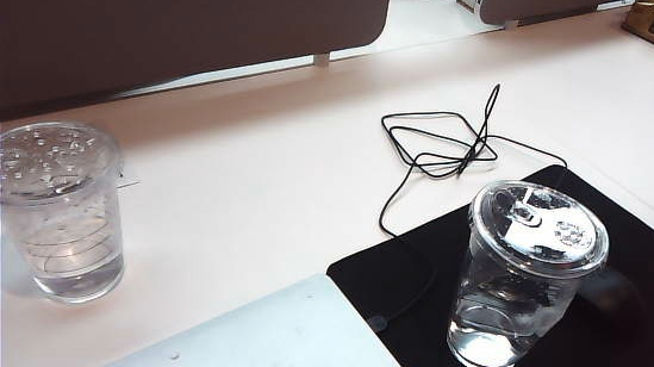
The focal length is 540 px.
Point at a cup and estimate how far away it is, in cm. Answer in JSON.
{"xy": [536, 241], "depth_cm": 35.6}
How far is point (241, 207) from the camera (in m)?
0.55
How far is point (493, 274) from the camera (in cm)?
36.4
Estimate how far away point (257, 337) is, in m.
0.42
